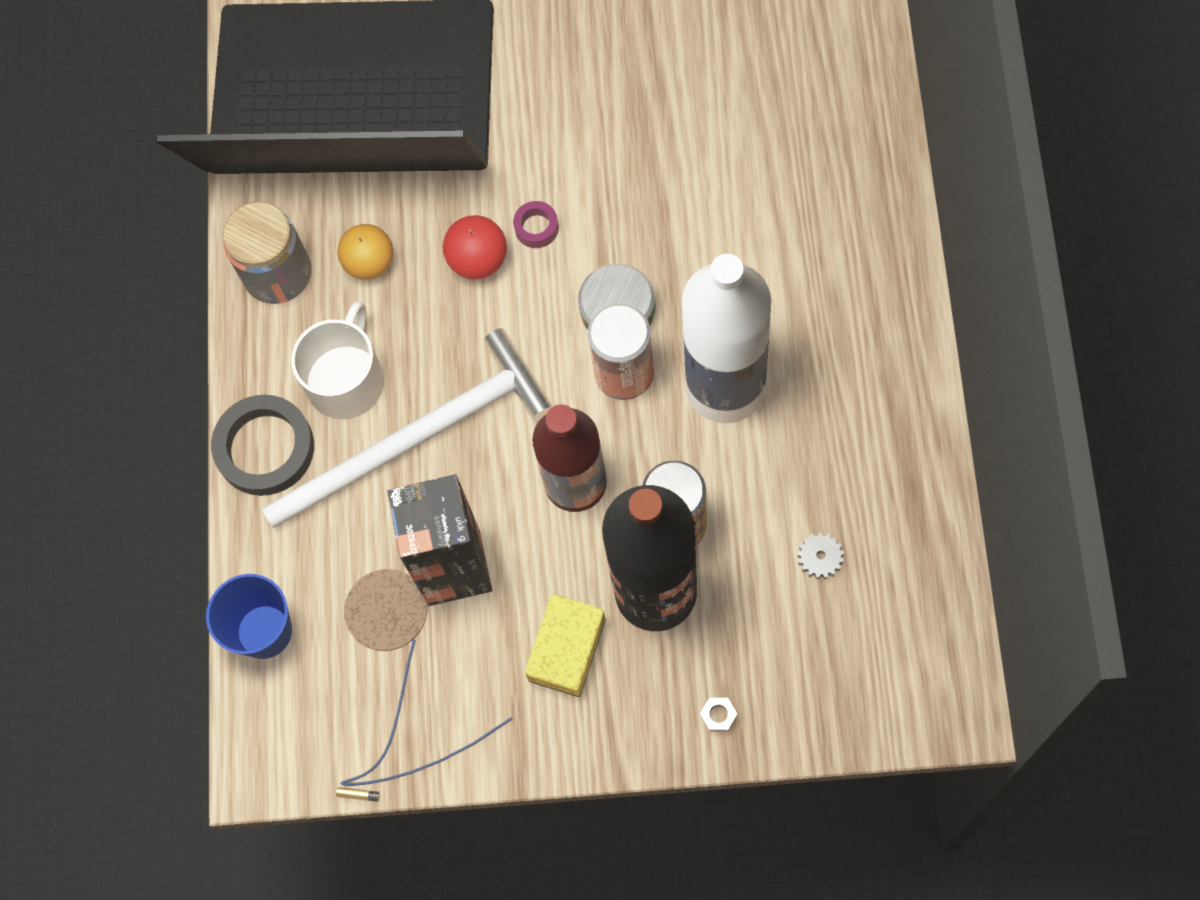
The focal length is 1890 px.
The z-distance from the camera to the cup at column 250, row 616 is 2.02 metres.
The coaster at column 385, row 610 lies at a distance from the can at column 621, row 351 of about 0.37 metres.
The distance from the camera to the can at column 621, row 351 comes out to 1.97 metres.
